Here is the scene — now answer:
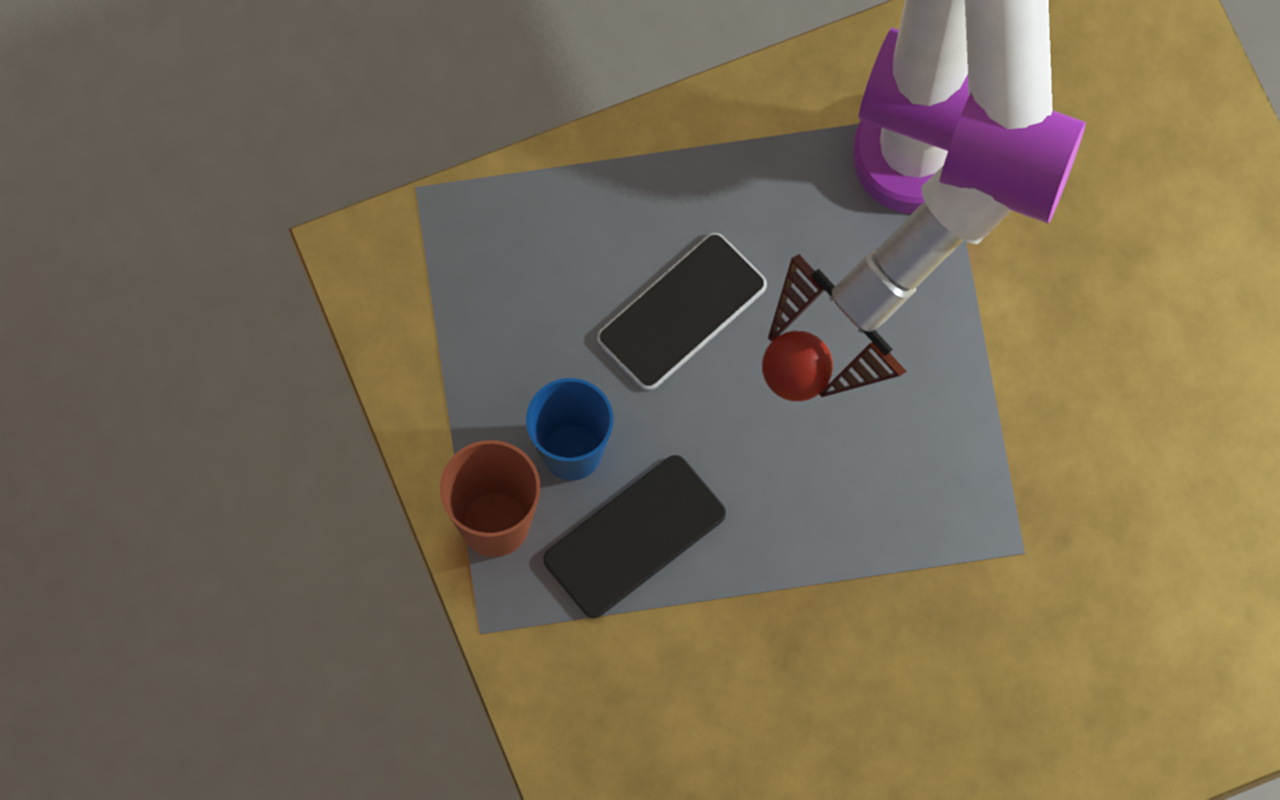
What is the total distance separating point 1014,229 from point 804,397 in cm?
44.3

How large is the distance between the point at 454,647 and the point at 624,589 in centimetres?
79.4

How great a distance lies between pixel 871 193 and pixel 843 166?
0.131ft

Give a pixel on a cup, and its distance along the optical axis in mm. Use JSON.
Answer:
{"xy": [570, 426], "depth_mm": 3624}

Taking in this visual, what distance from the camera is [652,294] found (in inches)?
144.01

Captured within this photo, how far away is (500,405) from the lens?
363.5cm

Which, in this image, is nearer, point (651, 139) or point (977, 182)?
point (977, 182)

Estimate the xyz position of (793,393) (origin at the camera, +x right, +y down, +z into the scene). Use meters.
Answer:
(0.122, -0.005, 3.313)

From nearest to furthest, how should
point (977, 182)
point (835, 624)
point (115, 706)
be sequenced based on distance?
1. point (977, 182)
2. point (835, 624)
3. point (115, 706)

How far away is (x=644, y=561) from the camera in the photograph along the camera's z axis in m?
3.58

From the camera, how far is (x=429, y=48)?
455.3cm

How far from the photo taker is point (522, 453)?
351.0 cm

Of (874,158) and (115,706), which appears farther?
(115,706)

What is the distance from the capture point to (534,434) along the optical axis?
355.6cm

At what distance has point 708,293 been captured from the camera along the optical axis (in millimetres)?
3658

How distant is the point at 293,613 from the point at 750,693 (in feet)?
3.02

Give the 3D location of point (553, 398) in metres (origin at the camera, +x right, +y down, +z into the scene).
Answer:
(-0.074, -0.001, 3.567)

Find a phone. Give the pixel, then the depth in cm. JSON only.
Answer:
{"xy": [634, 536], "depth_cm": 358.9}

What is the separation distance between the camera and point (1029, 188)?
125.28 inches
